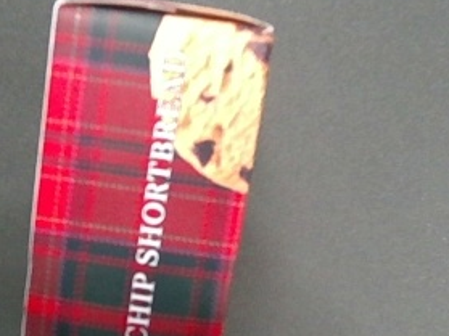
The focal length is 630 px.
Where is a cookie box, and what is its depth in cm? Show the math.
Position in the image: (156, 84)
Opposite edges: (28, 288), (225, 308)
Span in pixels = sqrt((225 - 28)^2 + (308 - 288)^2) = 198 px
Physical span ≈ 3.7 cm
Distance from the camera = focal length * physical span / span in pixels = 630 * 3.7 / 198 = 11.8 cm
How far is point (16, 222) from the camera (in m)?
0.199
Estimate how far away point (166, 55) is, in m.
0.107
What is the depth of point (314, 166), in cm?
19.6
